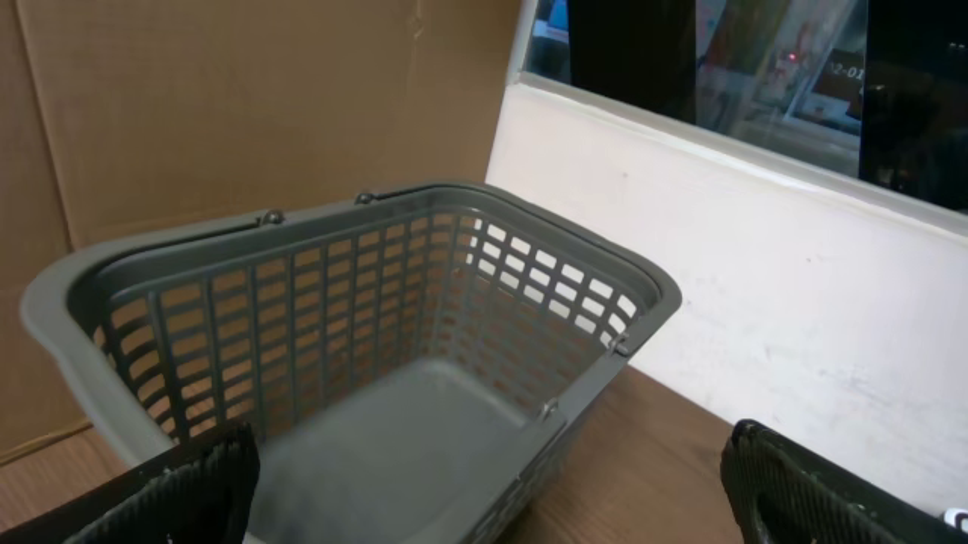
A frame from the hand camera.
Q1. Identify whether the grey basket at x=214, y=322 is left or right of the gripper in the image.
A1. Left

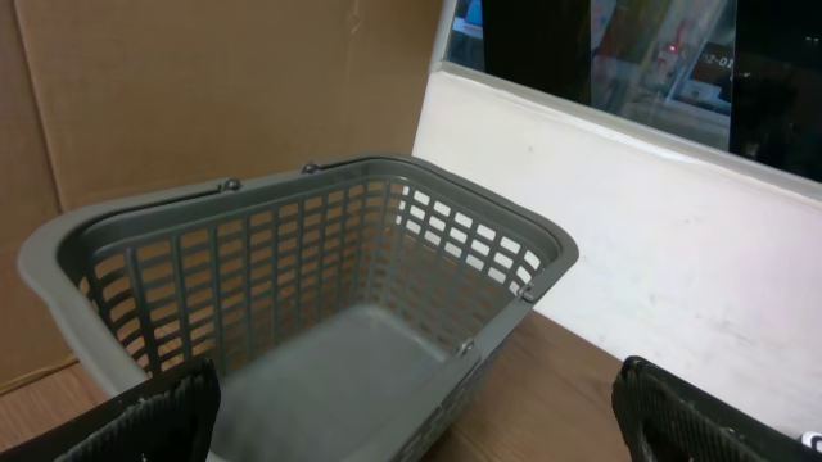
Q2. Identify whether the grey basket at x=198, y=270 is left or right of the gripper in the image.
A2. Left

